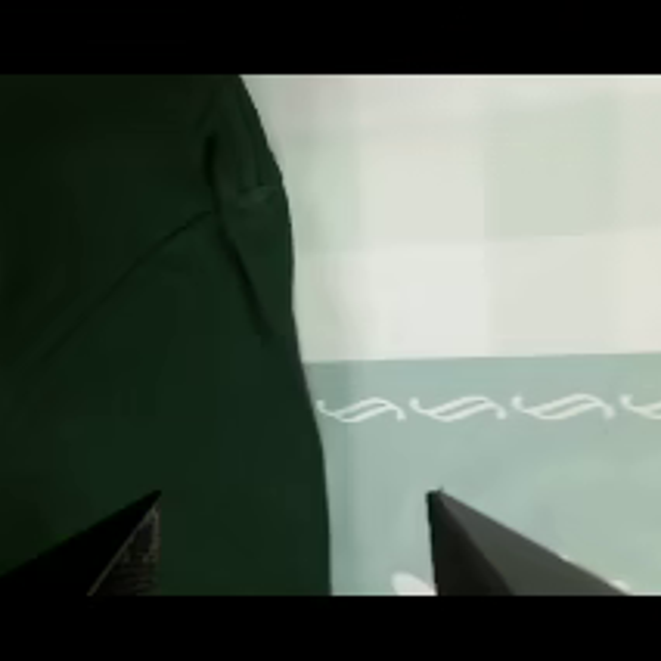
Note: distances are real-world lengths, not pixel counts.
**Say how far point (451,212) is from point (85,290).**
14 centimetres

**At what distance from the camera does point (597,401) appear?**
25 centimetres

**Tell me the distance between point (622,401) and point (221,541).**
16 centimetres

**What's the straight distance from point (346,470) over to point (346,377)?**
4 centimetres

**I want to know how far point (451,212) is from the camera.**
24 centimetres

